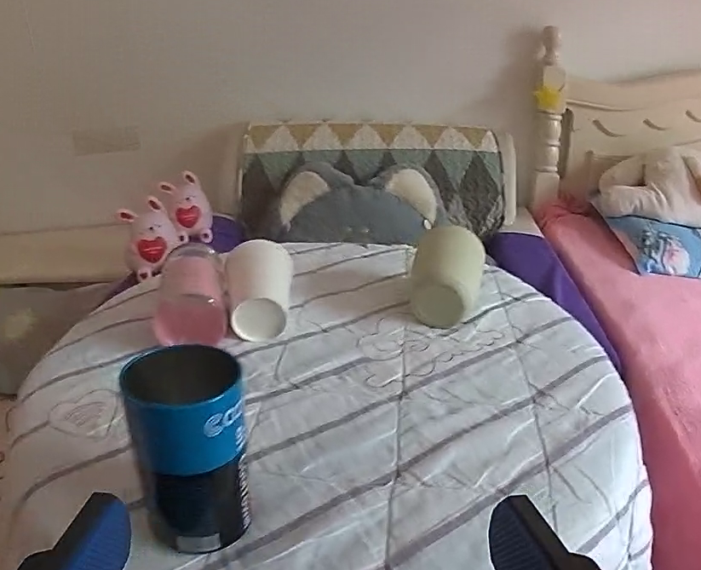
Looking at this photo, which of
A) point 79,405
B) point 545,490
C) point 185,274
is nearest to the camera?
point 545,490

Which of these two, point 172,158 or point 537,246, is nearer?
point 537,246

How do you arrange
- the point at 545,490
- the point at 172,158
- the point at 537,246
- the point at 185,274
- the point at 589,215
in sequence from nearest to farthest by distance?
the point at 545,490 → the point at 185,274 → the point at 537,246 → the point at 589,215 → the point at 172,158

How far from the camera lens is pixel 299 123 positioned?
1380 millimetres

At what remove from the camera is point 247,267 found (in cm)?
50.9

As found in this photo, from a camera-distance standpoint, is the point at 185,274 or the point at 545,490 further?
the point at 185,274

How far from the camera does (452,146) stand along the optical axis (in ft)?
4.252

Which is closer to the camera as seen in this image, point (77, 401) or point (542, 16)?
point (77, 401)

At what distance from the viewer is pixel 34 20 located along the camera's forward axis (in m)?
1.363

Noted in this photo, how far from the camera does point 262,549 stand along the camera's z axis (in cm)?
27.5

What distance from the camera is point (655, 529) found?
1.797ft

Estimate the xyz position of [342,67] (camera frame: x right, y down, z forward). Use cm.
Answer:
(-1.2, -60.6, 137.6)

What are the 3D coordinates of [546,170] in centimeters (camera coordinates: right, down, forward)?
(53.9, -32.6, 136.4)

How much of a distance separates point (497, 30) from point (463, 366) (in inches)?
46.13

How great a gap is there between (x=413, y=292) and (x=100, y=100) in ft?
4.623

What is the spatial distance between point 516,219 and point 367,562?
1.184m

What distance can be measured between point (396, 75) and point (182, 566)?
4.437ft

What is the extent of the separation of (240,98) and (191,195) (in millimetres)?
448

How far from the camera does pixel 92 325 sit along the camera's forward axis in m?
0.522

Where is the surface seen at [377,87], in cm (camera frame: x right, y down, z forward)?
(8.2, -55.0, 138.9)

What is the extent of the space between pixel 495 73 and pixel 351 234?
2.106ft

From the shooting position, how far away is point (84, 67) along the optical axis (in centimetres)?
142.9

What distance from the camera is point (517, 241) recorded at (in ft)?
3.823
